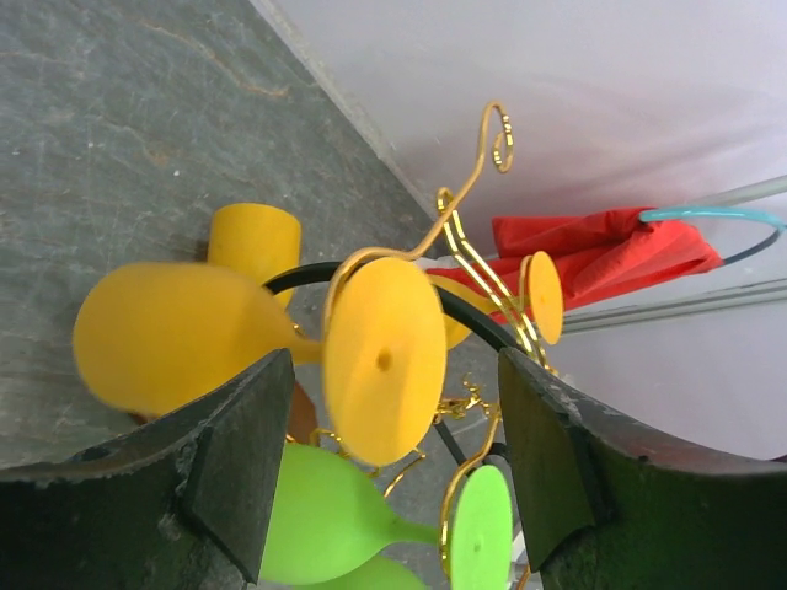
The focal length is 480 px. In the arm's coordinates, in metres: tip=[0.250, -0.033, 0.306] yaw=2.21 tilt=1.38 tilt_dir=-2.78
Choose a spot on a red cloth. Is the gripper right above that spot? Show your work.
Red cloth: at (608, 255)
Where the gripper would land: (349, 363)
Error right in the picture ≈ 0.406 m
Error up in the picture ≈ 0.186 m
Picture right, in the arm's axes = (cos(yaw), sin(yaw)) = (cos(2.21), sin(2.21)) = (-0.597, 0.803)
Picture up, in the arm's axes = (-sin(yaw), cos(yaw)) = (-0.803, -0.597)
Move = error right * picture right + error up * picture up = 0.406 * (-0.597, 0.803) + 0.186 * (-0.803, -0.597) = (-0.392, 0.215) m
New position = tip + move = (0.250, -0.033) + (-0.392, 0.215) = (-0.142, 0.182) m
Length of the move = sqrt((-0.392)^2 + 0.215^2) = 0.447 m
Lined up (within 0.02 m)? 0.447 >= 0.02, so no
